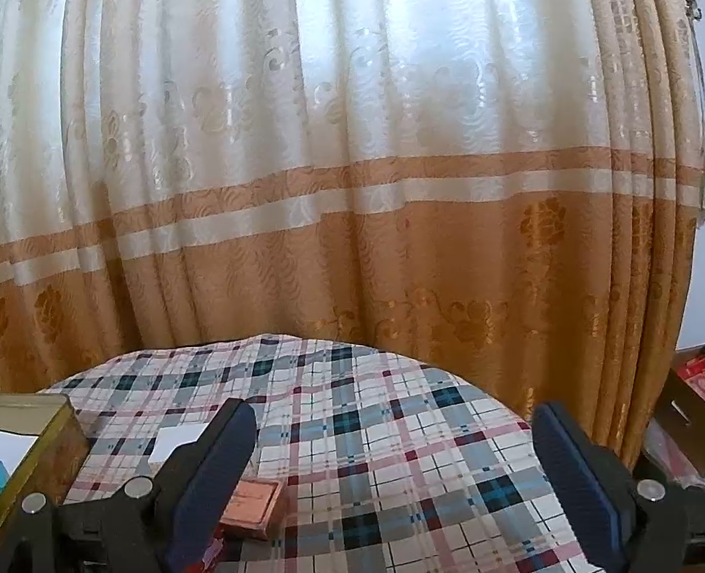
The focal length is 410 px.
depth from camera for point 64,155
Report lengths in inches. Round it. roughly 17 in
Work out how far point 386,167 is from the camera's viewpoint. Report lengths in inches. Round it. roughly 19 in
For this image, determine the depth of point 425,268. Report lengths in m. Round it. roughly 0.58 m
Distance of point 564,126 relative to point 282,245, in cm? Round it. roughly 43 cm
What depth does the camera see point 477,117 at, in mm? roughly 500 mm
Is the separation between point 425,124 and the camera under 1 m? yes
